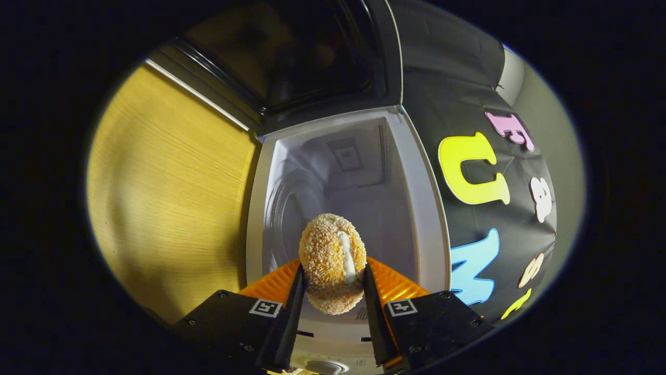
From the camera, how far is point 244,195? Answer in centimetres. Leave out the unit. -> 21.8
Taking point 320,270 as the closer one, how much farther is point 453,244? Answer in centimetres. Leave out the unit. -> 28.6
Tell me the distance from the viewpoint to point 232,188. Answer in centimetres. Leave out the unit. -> 19.7
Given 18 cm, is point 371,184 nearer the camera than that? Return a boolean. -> false
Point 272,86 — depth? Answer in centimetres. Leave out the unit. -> 15.8
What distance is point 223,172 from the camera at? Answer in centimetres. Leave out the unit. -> 18.4
